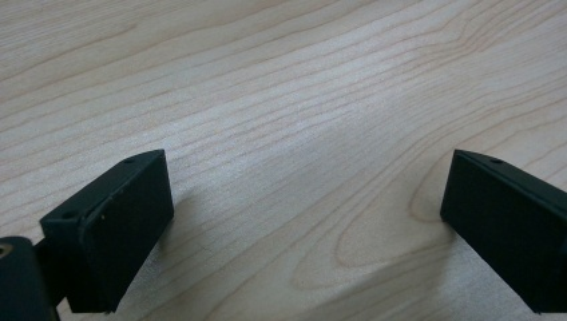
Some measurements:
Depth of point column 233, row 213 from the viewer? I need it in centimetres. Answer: Around 8.6 centimetres.
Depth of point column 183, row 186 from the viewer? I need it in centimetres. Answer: Around 9.0 centimetres.
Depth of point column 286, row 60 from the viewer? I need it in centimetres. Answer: Around 11.2 centimetres.
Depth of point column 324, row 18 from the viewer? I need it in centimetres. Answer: Around 12.2 centimetres.
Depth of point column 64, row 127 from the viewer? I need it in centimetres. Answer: Around 9.8 centimetres.
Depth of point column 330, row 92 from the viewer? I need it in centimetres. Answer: Around 10.6 centimetres.
